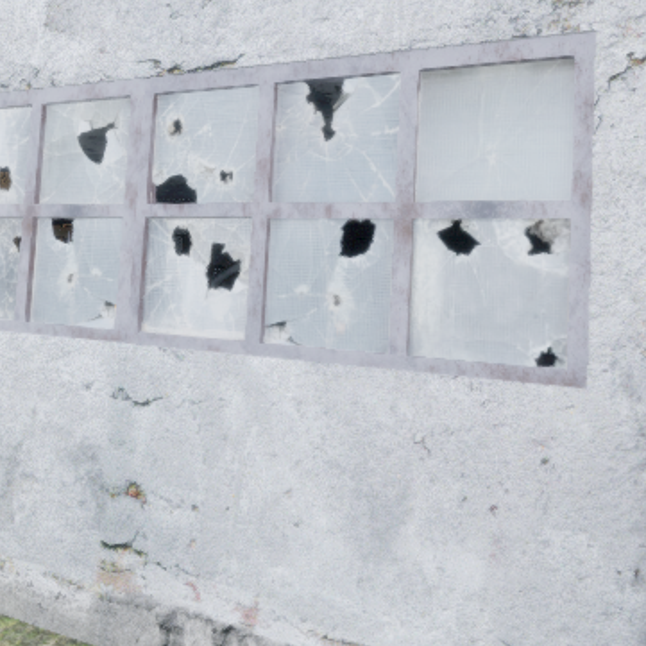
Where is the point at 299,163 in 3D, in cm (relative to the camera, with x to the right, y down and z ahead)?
(-70, -503, 1756)

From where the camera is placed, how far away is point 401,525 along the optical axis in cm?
445

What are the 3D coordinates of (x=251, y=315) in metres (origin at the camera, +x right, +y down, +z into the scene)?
(-0.59, -0.09, 4.98)

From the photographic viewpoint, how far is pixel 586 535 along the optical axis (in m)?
3.89

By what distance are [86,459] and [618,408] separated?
4644 mm

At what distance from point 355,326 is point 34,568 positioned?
689 centimetres

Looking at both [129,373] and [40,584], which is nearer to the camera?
[129,373]

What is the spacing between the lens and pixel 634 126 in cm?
358

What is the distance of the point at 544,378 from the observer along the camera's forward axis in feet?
13.0

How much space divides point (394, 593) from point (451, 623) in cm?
45

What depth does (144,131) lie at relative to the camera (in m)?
5.40

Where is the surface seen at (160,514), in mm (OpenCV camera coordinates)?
(-1389, 1626, 5411)

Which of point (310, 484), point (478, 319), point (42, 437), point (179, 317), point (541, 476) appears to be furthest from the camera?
point (478, 319)

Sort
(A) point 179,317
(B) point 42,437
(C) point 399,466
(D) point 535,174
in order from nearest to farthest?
(C) point 399,466 → (B) point 42,437 → (D) point 535,174 → (A) point 179,317

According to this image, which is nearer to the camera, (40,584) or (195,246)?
(40,584)

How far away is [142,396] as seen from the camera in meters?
5.46

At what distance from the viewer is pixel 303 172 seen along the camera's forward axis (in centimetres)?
1902

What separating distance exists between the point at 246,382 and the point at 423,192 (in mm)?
18057

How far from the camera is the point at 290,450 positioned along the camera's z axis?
15.8ft

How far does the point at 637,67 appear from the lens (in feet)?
11.6

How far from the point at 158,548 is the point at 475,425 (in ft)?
10.0

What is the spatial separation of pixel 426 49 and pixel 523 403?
2.77 meters

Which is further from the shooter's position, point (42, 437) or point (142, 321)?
point (42, 437)
